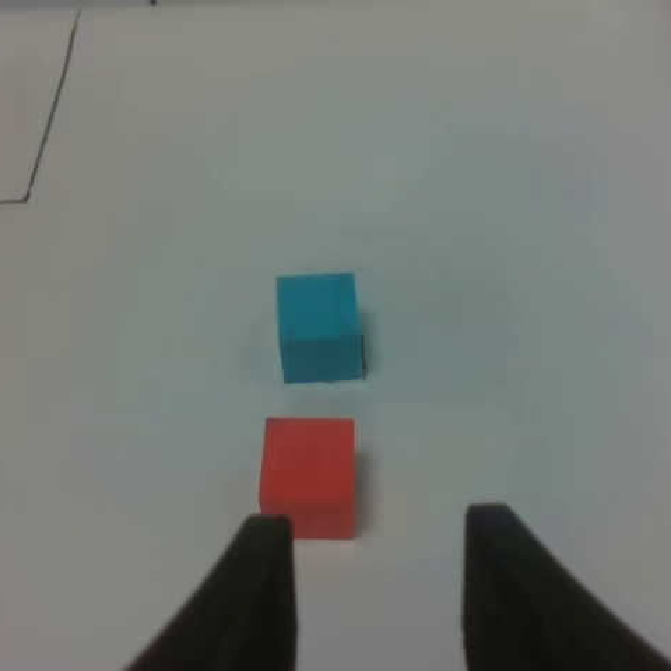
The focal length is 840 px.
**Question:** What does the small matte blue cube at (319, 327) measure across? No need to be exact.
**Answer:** 0.04 meters

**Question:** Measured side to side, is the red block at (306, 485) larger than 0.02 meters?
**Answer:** yes

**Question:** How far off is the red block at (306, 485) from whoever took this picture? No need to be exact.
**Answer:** 0.36 meters

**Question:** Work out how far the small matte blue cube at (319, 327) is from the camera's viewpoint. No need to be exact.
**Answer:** 0.41 meters

